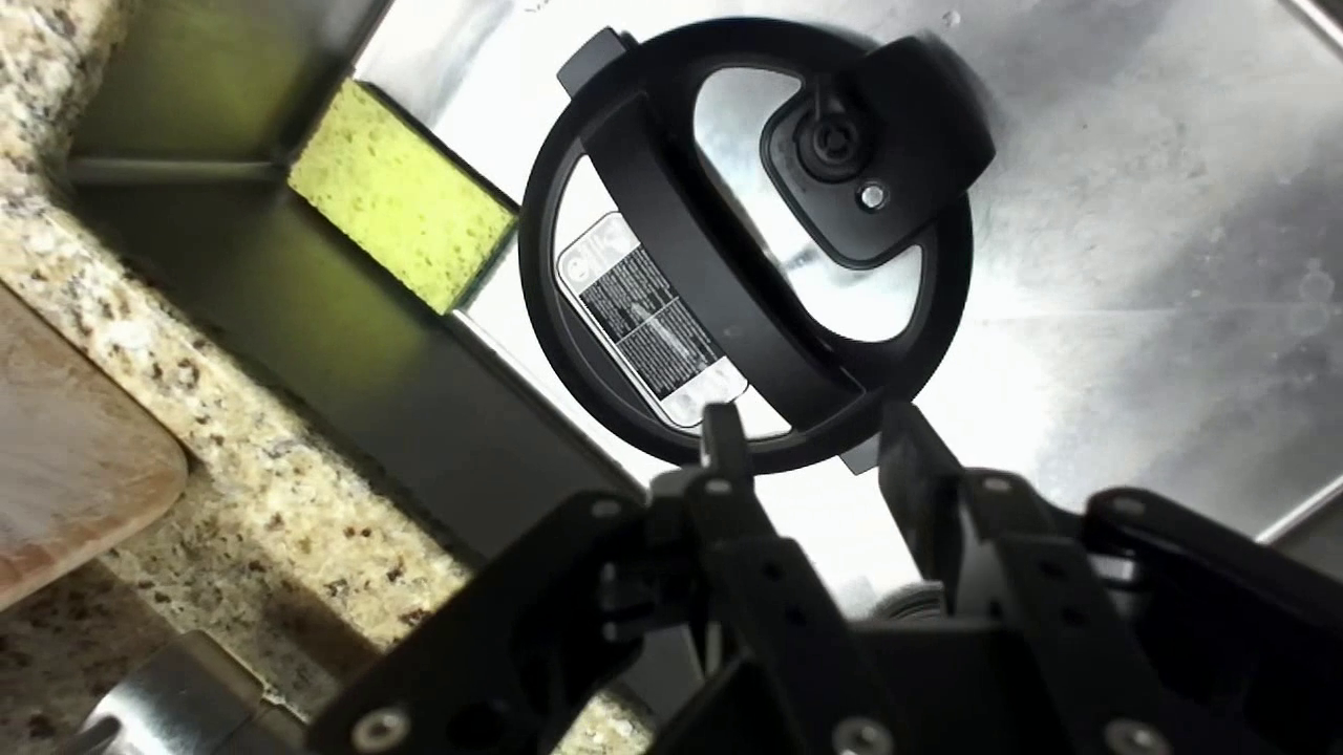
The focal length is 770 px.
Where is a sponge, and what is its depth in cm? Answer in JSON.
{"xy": [404, 199], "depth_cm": 41.9}
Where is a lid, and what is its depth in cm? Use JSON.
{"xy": [713, 266], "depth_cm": 30.9}
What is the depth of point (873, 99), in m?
0.32
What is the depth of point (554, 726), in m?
0.10
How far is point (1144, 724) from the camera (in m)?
0.07
